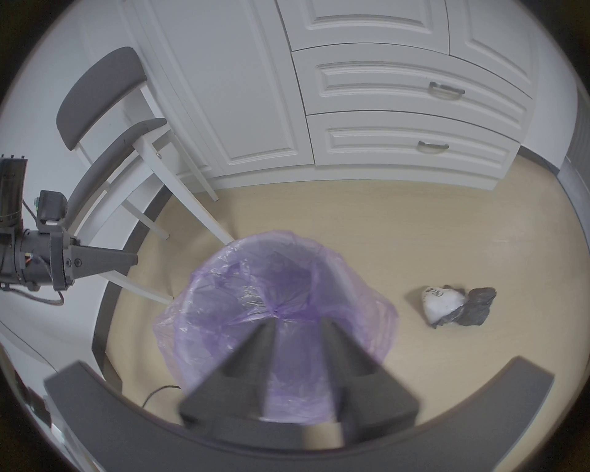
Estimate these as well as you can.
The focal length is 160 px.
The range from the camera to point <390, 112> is 12.9 in.
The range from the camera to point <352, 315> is 4.8 in.
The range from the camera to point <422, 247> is 14.8 in.
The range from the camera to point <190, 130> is 18.5 in.
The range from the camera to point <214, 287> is 8.6 in.
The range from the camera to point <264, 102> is 14.9 in.
